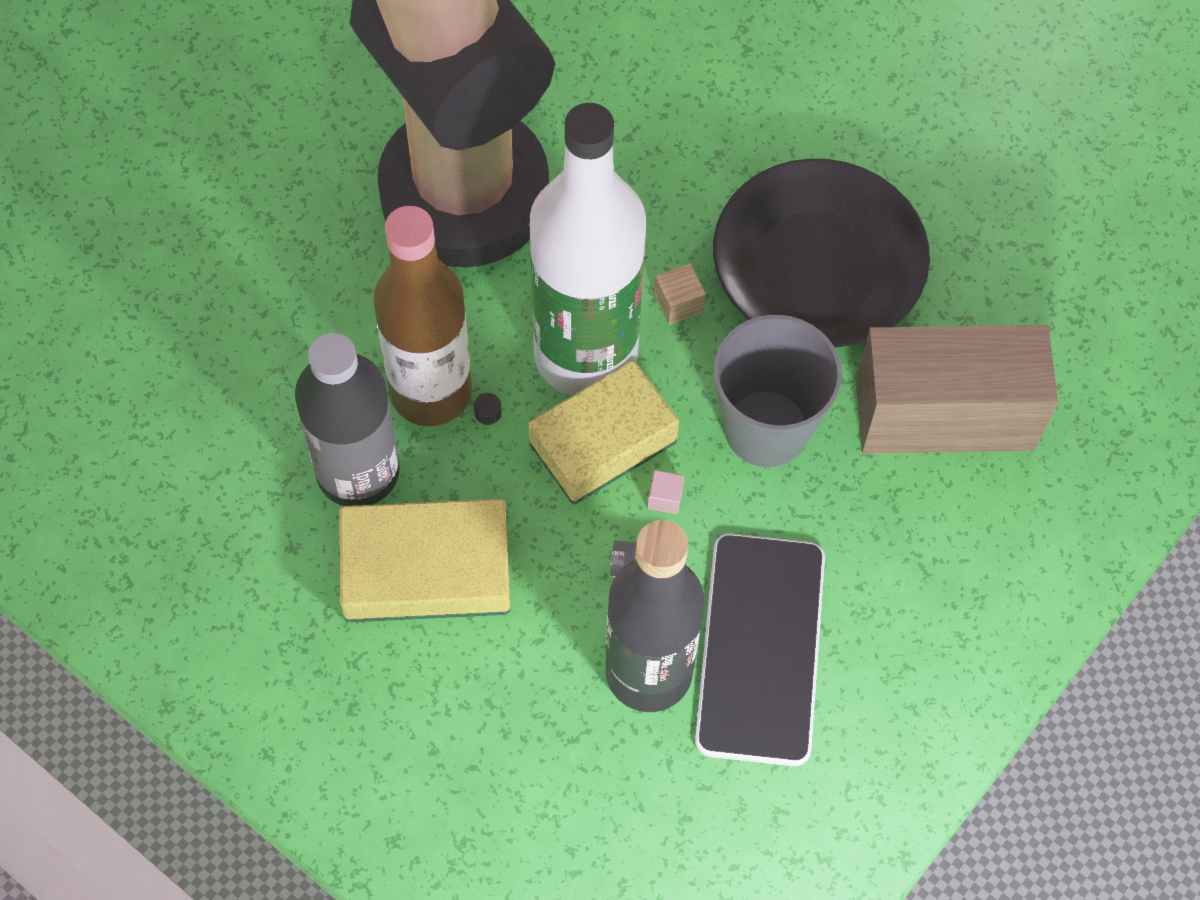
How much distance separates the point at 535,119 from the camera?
1.653 metres

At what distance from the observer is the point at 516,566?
4.922 ft

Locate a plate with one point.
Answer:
[822,248]

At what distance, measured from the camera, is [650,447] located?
1.515 meters

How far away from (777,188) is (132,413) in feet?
1.651

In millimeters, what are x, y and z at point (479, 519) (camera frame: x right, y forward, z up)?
(-83, 1479, -48)

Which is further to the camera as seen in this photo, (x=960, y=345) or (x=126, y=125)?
(x=126, y=125)

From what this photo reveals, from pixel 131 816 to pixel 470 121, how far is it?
3.205ft

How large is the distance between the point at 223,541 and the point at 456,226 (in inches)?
11.23

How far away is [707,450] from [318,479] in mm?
277

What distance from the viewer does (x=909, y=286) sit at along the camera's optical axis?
1576 mm

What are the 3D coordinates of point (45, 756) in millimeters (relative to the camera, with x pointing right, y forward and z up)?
(-553, 2146, -306)

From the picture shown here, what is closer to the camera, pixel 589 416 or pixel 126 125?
pixel 589 416

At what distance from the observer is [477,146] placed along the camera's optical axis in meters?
1.498

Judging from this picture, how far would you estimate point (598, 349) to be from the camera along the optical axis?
4.879 feet

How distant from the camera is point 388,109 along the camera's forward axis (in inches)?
65.15

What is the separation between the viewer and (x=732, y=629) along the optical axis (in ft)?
4.837

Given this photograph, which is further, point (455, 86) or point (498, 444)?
point (498, 444)
